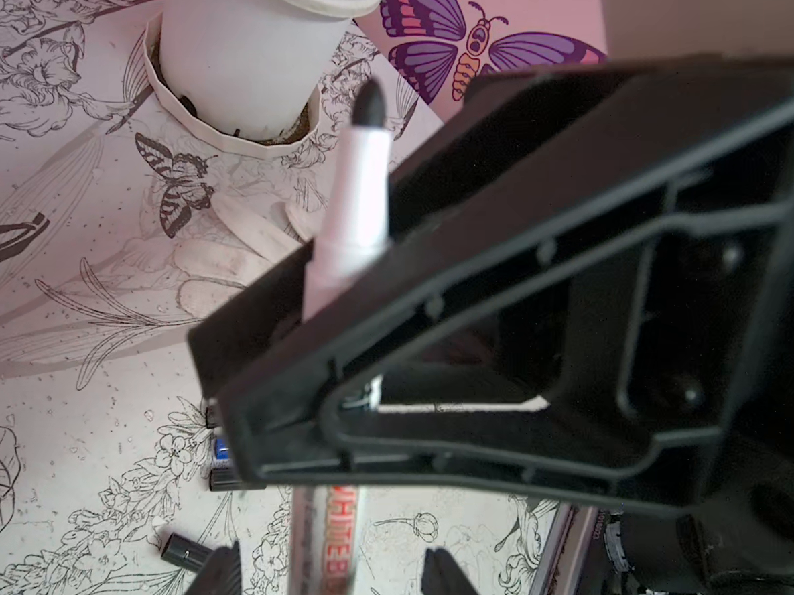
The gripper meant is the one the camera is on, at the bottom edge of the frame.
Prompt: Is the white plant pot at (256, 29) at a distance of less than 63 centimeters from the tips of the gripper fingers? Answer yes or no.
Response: yes

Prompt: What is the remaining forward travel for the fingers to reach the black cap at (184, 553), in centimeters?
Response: That'd be 10.5 centimeters.

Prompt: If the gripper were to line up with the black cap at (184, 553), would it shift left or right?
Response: Looks like left.

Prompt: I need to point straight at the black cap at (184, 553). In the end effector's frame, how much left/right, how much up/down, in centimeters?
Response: You'd move 8.2 centimeters to the left and 13.2 centimeters down.

